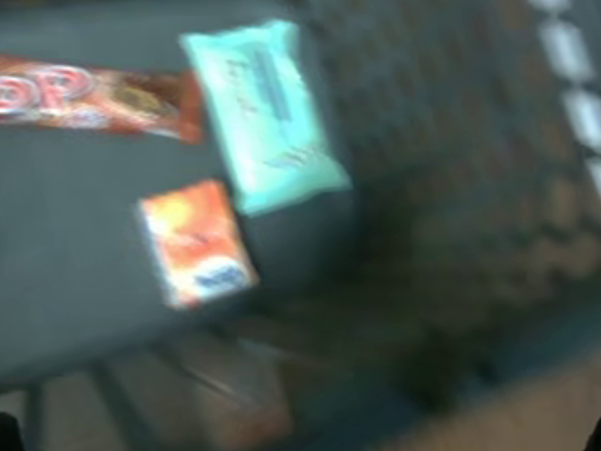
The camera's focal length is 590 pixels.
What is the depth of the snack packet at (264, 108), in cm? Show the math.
Physical span ≈ 13.6 cm
Edges: (237, 29), (296, 202)
Span in the image = √((296 - 237)² + (202 - 29)²) = 183 px
Depth = focal length × physical span / span in the image = 590 × 13.6 / 183 = 43.8 cm
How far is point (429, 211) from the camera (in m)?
0.374
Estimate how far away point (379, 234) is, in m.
0.426
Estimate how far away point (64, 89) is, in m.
0.374
